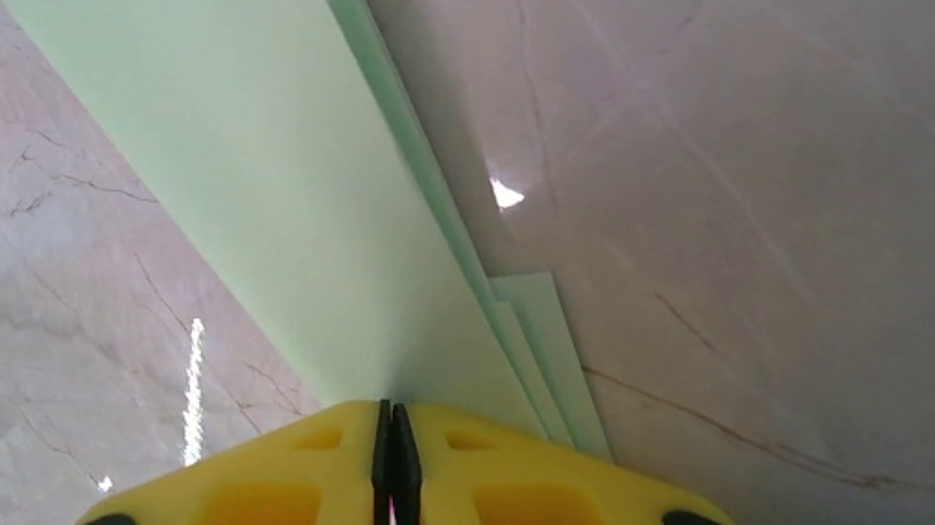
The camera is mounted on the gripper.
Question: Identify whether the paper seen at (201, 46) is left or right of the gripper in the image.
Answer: Left.

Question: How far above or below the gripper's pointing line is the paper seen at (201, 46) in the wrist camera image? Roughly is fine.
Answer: 0.05 m up.

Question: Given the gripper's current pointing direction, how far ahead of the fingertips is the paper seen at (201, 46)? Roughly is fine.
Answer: About 0.02 m.

